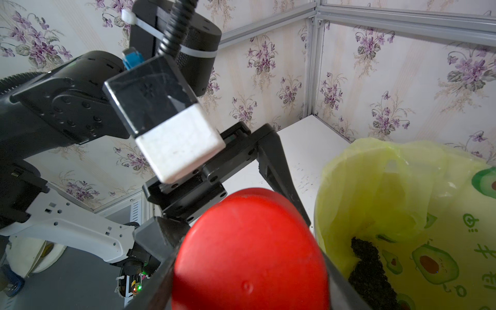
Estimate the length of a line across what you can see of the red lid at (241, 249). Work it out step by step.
Real size ≈ 5.9 cm
Endpoints: (180, 249), (319, 249)
Size in the image = 319 - 180 = 139 px
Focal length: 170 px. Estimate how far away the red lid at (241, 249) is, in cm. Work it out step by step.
Distance = focal length × real size / size in the image = 170 × 5.9 / 139 = 7.2 cm
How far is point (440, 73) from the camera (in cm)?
39.6
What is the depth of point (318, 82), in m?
0.74
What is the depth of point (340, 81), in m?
0.64
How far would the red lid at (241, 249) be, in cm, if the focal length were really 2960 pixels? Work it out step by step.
Distance = focal length × real size / size in the image = 2960 × 5.9 / 139 = 125.6 cm
